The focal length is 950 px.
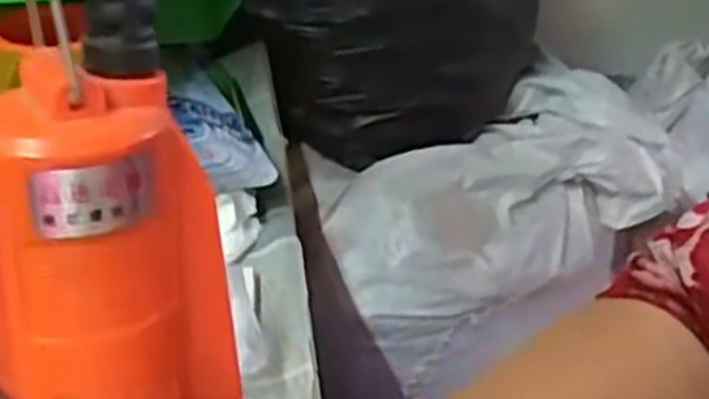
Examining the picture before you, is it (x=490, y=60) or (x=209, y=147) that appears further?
(x=490, y=60)

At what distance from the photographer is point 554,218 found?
69.1 cm

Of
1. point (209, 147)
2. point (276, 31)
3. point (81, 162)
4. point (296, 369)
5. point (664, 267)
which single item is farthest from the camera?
point (276, 31)

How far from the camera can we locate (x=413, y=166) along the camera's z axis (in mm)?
654

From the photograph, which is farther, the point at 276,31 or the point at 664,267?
the point at 276,31

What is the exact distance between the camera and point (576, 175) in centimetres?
69.8

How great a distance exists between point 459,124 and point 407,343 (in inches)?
6.82

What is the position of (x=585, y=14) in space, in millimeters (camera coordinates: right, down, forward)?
(242, -193, 998)

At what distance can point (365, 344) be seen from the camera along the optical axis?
658 millimetres

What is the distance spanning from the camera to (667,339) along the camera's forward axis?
13.28 inches

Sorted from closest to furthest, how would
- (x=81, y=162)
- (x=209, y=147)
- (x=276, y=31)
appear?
1. (x=81, y=162)
2. (x=209, y=147)
3. (x=276, y=31)

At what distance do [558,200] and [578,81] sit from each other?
0.101 m

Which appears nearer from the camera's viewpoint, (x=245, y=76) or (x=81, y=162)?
(x=81, y=162)

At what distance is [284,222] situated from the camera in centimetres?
53.7

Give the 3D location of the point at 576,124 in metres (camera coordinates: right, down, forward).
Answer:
(0.167, -0.057, 0.724)

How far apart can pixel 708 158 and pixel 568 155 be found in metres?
0.232

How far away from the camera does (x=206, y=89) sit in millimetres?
590

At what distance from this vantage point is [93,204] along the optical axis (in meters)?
0.141

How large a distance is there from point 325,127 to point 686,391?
38.9cm

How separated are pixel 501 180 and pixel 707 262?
1.110ft

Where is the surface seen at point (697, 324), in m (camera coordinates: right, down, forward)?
(0.121, 0.044, 0.344)

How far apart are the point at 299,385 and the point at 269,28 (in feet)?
0.915

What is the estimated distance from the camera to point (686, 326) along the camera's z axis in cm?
34.3
